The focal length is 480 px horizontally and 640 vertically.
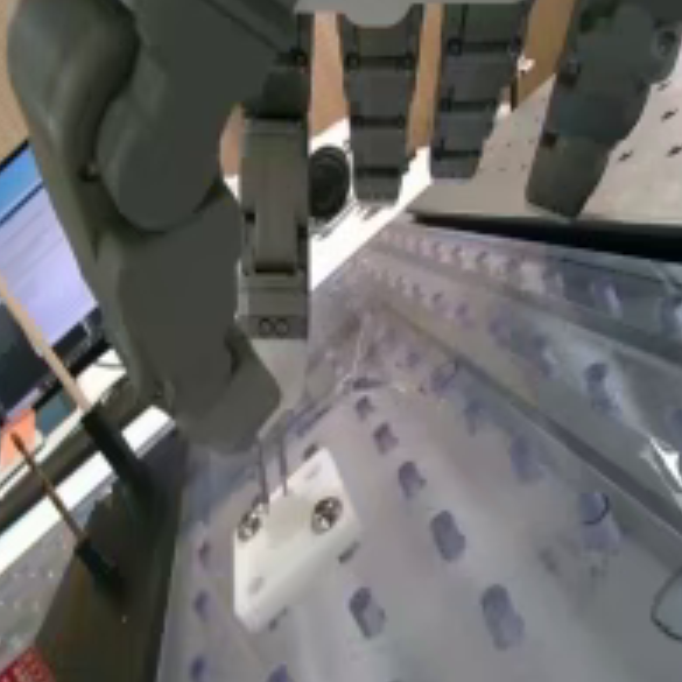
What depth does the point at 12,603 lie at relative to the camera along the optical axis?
29.5cm

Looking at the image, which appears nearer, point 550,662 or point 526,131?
point 550,662

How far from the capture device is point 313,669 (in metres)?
0.113

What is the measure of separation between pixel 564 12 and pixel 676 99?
10.596ft

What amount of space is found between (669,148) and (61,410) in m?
2.447

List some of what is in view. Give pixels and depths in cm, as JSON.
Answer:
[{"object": "white block", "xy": [285, 568], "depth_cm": 13.6}]

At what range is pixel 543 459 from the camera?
0.116 meters

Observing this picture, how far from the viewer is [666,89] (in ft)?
0.761

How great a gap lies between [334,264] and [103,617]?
0.539 meters

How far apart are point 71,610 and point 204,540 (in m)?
0.067

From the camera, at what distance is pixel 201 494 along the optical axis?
22.9 cm

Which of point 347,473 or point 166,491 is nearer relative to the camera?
point 347,473

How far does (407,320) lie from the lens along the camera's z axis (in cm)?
22.5

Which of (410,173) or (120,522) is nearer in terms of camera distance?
(120,522)

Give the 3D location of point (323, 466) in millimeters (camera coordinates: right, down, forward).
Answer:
(-6, 32, 162)

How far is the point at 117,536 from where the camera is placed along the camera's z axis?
0.772 feet

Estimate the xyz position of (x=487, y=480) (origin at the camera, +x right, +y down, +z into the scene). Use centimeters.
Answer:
(3.8, 2.7, 12.2)

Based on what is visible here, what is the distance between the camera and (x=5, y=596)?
1.022 ft
